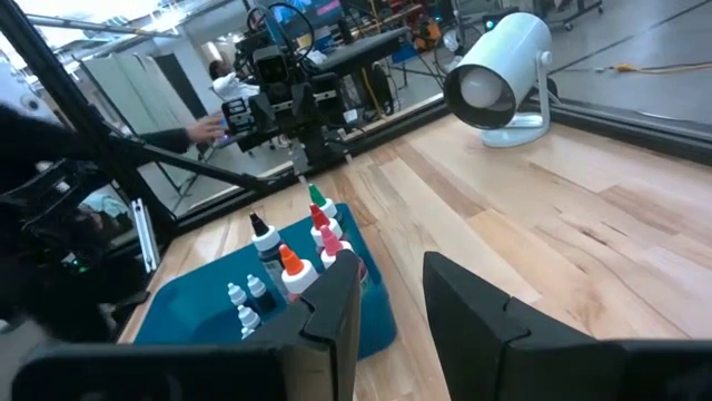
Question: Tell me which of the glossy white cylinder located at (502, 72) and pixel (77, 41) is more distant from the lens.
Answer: Pixel (77, 41) is further.

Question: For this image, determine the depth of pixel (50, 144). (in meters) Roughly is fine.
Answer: Depth: 0.70 meters.

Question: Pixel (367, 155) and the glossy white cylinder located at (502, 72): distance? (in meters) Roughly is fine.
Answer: Close to 0.34 meters.

